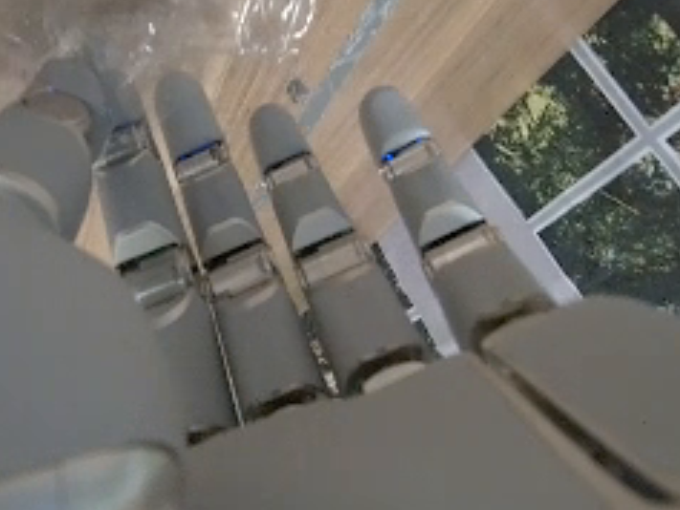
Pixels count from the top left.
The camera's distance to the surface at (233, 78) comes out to 10 inches.
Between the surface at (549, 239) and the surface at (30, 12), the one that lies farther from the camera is the surface at (549, 239).
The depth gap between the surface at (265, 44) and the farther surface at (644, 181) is 10 inches.
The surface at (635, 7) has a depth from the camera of 19 inches.
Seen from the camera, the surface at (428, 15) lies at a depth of 12 inches.
